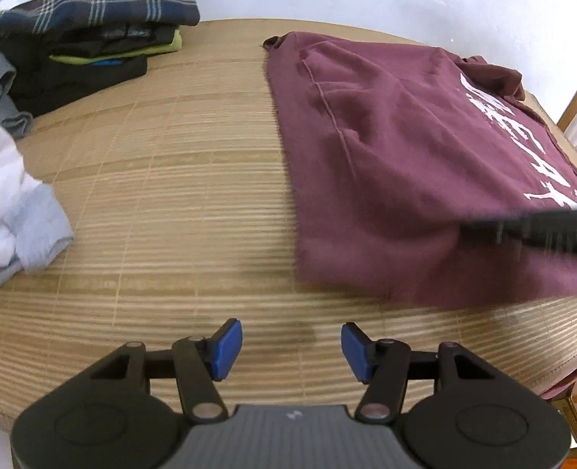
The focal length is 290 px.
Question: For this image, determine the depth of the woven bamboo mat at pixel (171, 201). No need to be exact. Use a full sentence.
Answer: The estimated depth of the woven bamboo mat at pixel (171, 201) from the camera is 0.22 m.

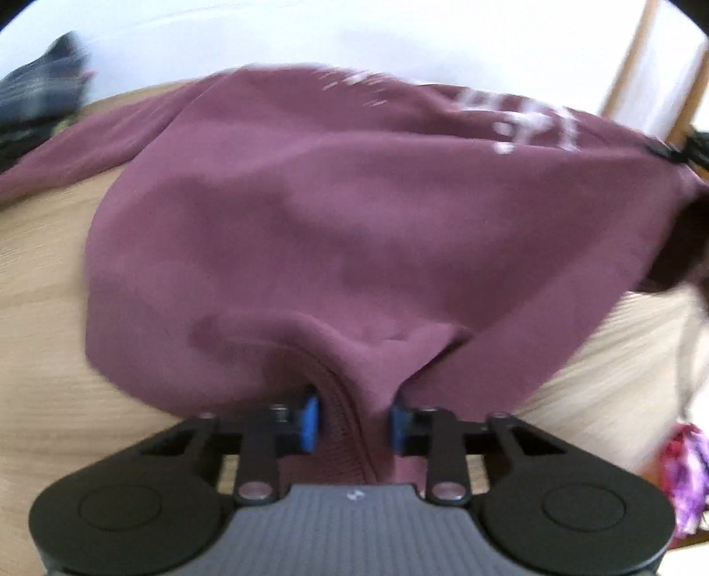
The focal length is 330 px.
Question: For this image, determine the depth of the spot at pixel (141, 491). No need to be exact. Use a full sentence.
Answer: The estimated depth of the spot at pixel (141, 491) from the camera is 0.05 m.

